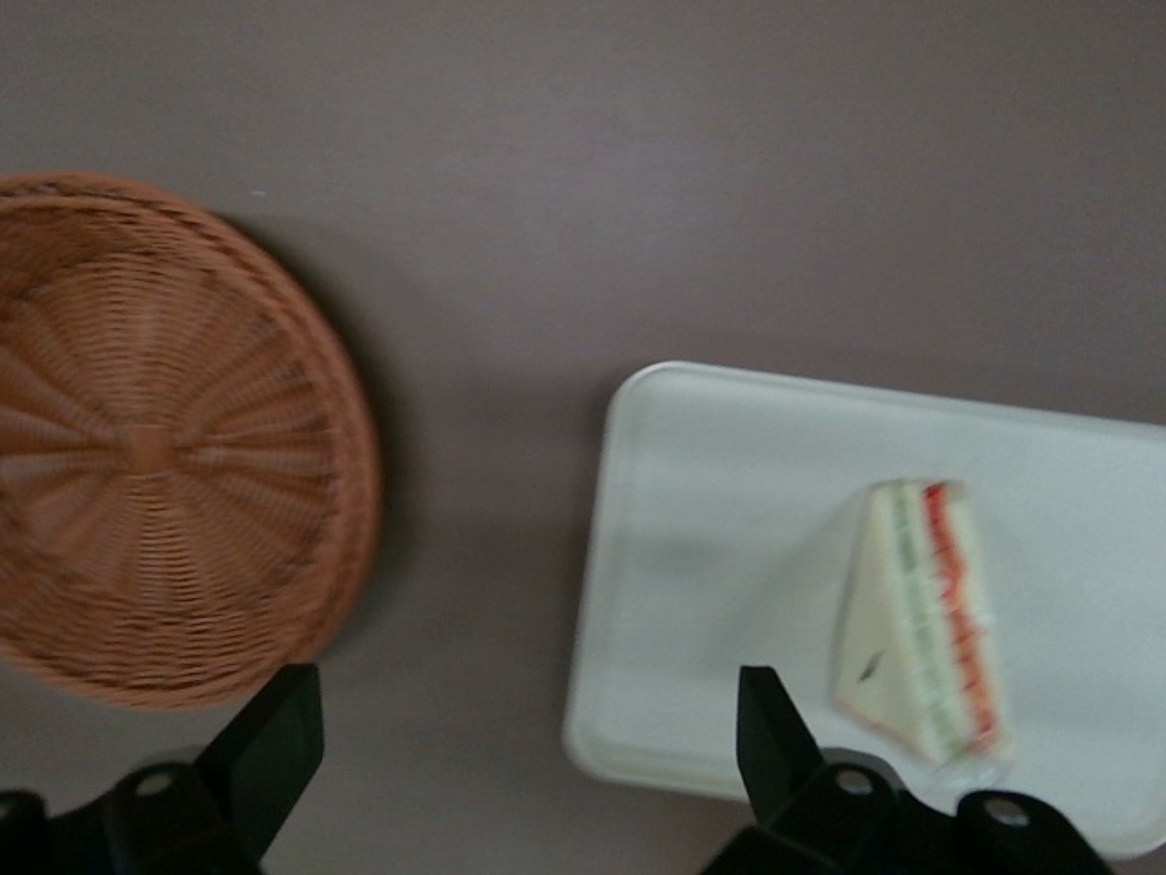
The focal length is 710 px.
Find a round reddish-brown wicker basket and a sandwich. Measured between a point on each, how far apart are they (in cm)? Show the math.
Round reddish-brown wicker basket: at (146, 438), depth ≈ 40.8 cm
Sandwich: at (920, 622), depth ≈ 35.3 cm
Gap across the image ≈ 43.4 cm
Depth gap = 40.8 − 35.3 = 5.5 cm
Total distance = √(gap across the image² + depth gap²) = √(43.4² + 5.5²) = 43.7 cm
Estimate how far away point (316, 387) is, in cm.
39.4
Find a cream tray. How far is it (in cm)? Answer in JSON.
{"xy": [729, 547], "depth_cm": 41.4}
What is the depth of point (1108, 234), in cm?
36.1
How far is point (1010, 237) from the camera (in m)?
0.36
